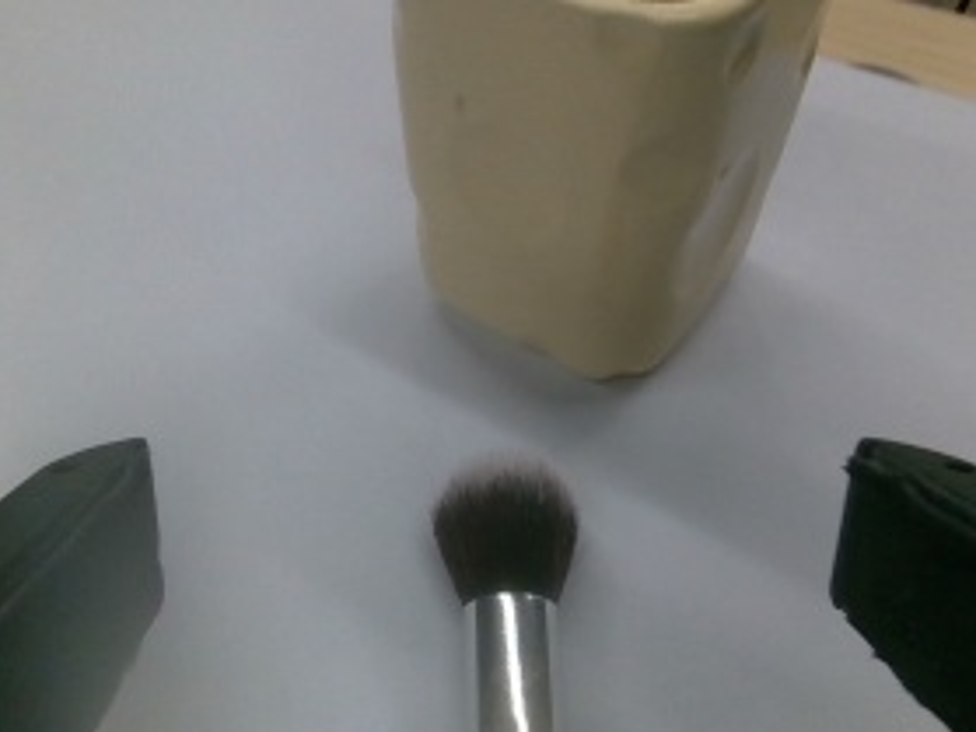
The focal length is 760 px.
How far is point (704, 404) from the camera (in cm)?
21.2
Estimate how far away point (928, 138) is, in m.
0.268
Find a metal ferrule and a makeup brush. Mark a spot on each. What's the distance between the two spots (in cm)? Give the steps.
Metal ferrule: pixel (508, 618), depth ~ 16.4 cm
Makeup brush: pixel (505, 513), depth ~ 17.1 cm
Difference in the image plane ~ 2.2 cm
Depth difference = 17.1 - 16.4 = 0.7 cm
Total distance = sqrt(difference in the image plane**2 + depth difference**2) = sqrt(2.2**2 + 0.7**2) = 2.3 cm
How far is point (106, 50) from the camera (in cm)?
35.1
